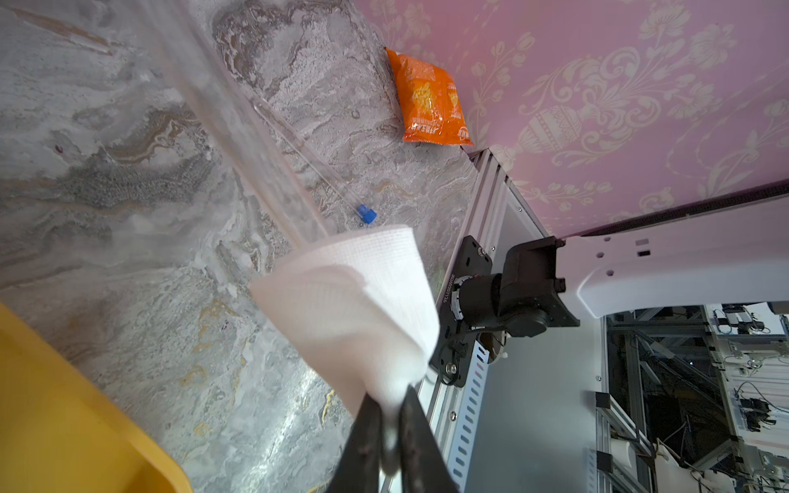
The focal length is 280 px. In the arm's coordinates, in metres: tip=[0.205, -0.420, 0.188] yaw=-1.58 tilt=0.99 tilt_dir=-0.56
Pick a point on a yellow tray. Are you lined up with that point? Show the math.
Yellow tray: pixel (72, 445)
Where the gripper would land if lowered vertically: (256, 366)
Error right in the image ≈ -0.094 m
Error up in the image ≈ -0.034 m
Image right, in the arm's axes = (cos(yaw), sin(yaw)) = (cos(-1.58), sin(-1.58)) = (-0.009, -1.000)
Image up, in the arm's axes = (-sin(yaw), cos(yaw)) = (1.000, -0.009)
Move = error right × image right + error up × image up = -0.094 × (-0.009, -1.000) + (-0.034) × (1.000, -0.009) = (-0.033, 0.094) m
Goal = tip + move = (0.205, -0.420) + (-0.033, 0.094) = (0.172, -0.326) m
Distance to move = √((-0.033)² + 0.094²) = 0.100 m
Lined up (within 0.02 m)? 0.100 ≥ 0.02, so no
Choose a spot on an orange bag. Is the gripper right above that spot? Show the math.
Orange bag: pixel (434, 120)
Where the gripper would land if lowered vertically: (256, 366)
Error right in the image ≈ 0.182 m
Error up in the image ≈ 0.295 m
Image right, in the arm's axes = (cos(yaw), sin(yaw)) = (cos(-1.58), sin(-1.58)) = (-0.009, -1.000)
Image up, in the arm's axes = (-sin(yaw), cos(yaw)) = (1.000, -0.009)
Move = error right × image right + error up × image up = 0.182 × (-0.009, -1.000) + 0.295 × (1.000, -0.009) = (0.293, -0.185) m
Goal = tip + move = (0.205, -0.420) + (0.293, -0.185) = (0.498, -0.605) m
Distance to move = √(0.293² + (-0.185)²) = 0.347 m
Lined up (within 0.02 m)? 0.347 ≥ 0.02, so no
